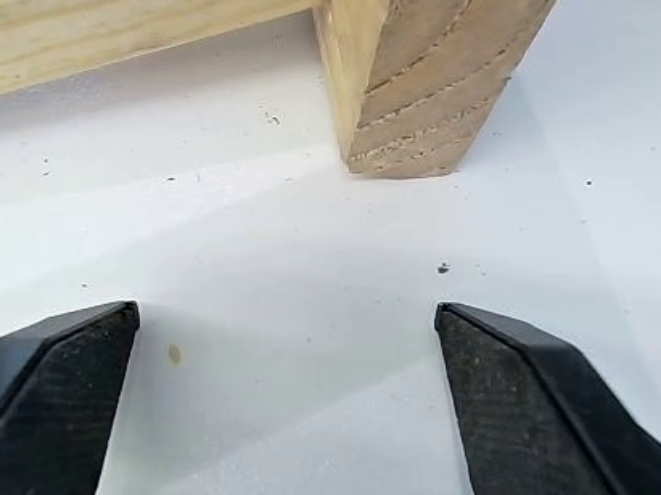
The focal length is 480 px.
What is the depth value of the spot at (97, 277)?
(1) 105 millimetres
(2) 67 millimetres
1
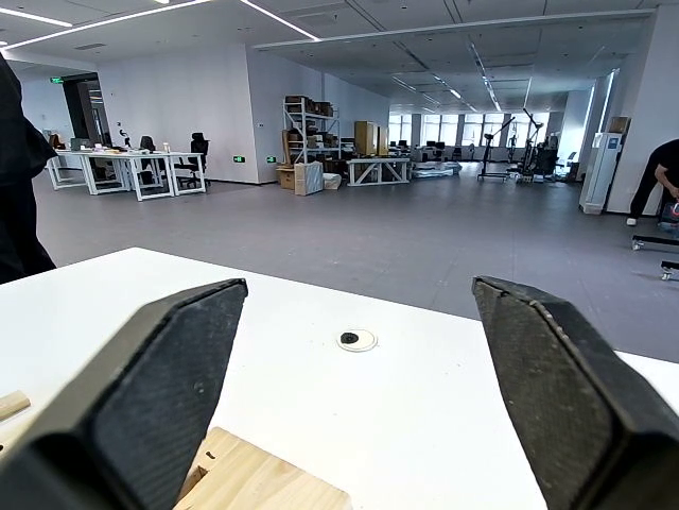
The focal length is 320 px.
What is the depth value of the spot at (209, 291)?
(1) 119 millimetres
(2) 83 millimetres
2
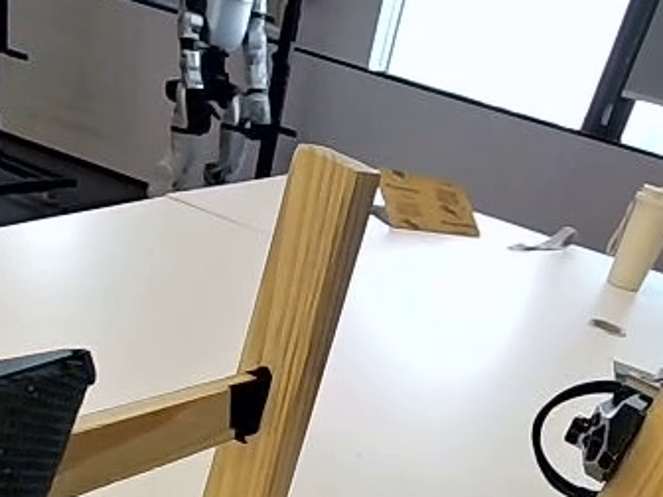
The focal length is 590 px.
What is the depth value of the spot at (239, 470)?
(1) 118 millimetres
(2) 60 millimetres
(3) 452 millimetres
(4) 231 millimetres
4
